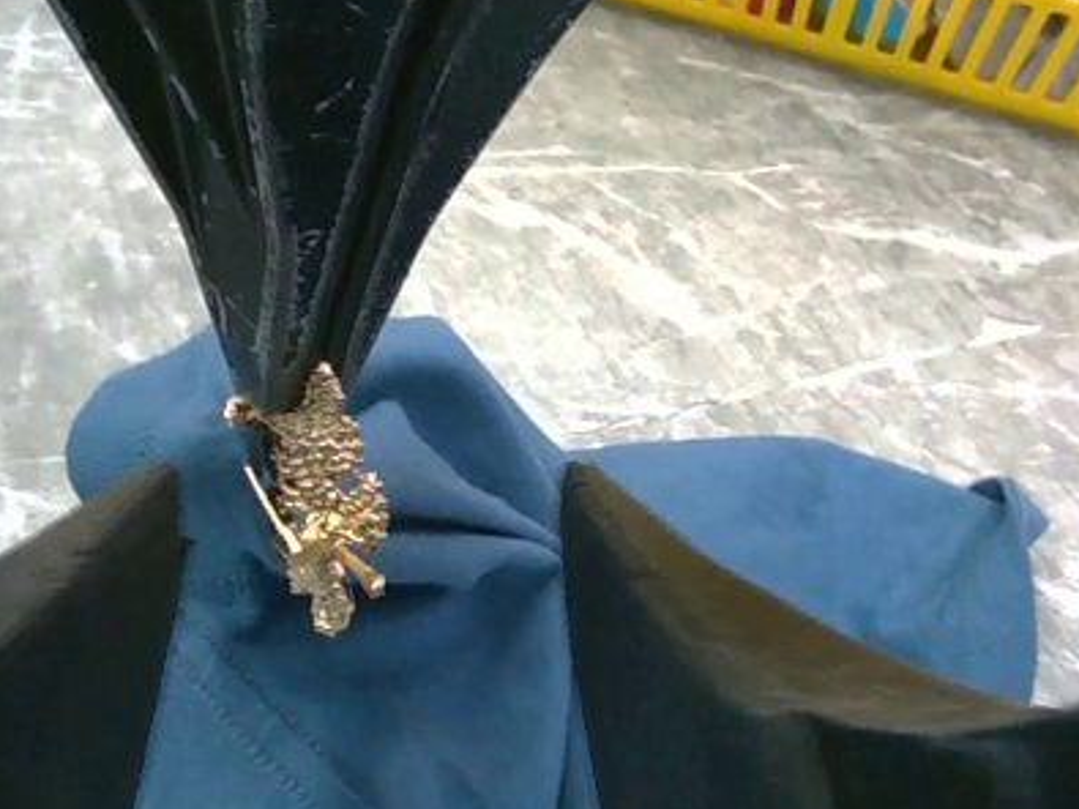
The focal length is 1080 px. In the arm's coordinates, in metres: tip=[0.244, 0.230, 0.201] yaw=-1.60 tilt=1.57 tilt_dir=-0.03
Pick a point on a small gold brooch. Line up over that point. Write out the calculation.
Small gold brooch: pixel (323, 496)
Spot straight below the gripper: (366, 485)
Gap right in the picture ≈ -0.005 m
Gap up in the picture ≈ -0.004 m
Picture right, in the arm's axes = (cos(yaw), sin(yaw)) = (cos(-1.60), sin(-1.60)) = (-0.029, -1.000)
Picture up, in the arm's axes = (-sin(yaw), cos(yaw)) = (1.000, -0.029)
Move = gap right × picture right + gap up × picture up = -0.005 × (-0.029, -1.000) + (-0.004) × (1.000, -0.029) = (-0.004, 0.005) m
Target = tip + move = (0.244, 0.230) + (-0.004, 0.005) = (0.240, 0.235) m
Distance to move = √((-0.004)² + 0.005²) = 0.006 m
Lined up already (within 0.02 m)? 0.006 < 0.02, so yes
